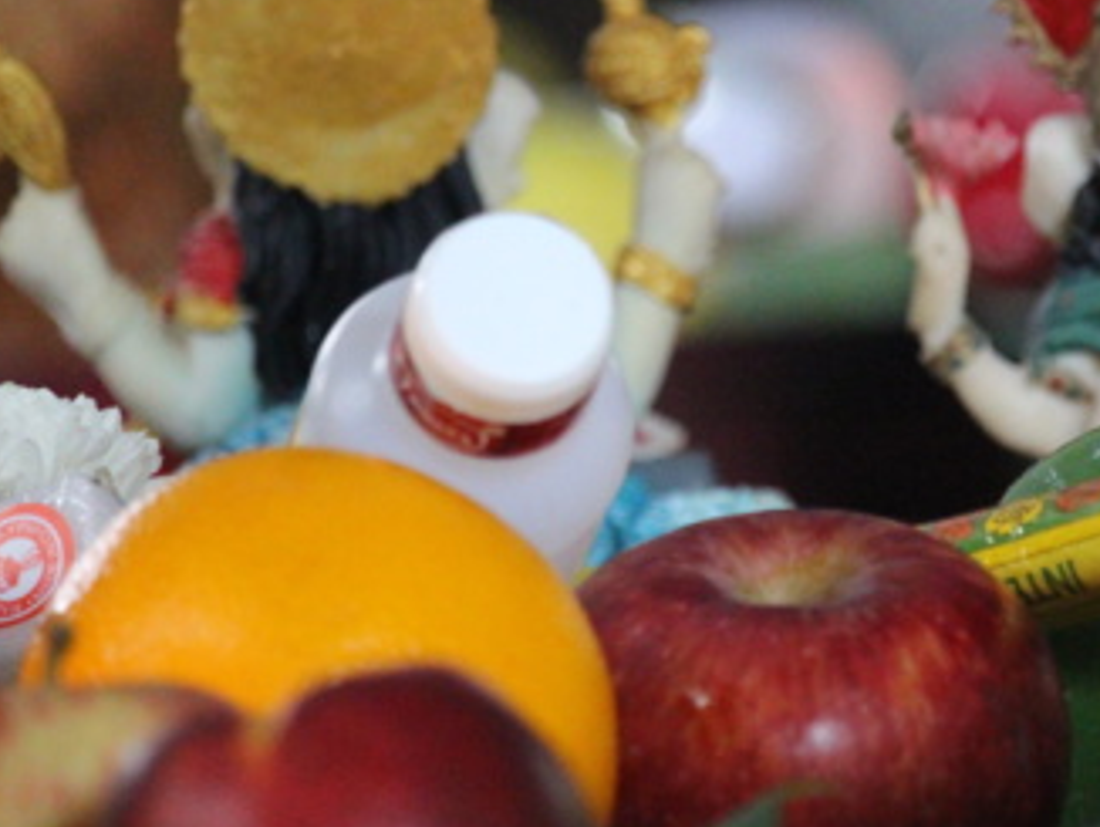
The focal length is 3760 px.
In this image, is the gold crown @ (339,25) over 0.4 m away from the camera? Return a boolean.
True
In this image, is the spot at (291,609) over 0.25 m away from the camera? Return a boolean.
True
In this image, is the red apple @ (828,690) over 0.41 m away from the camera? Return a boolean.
True
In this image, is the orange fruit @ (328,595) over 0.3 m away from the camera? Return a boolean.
True
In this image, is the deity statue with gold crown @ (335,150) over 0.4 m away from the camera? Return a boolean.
True
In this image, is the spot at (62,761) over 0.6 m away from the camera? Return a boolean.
False
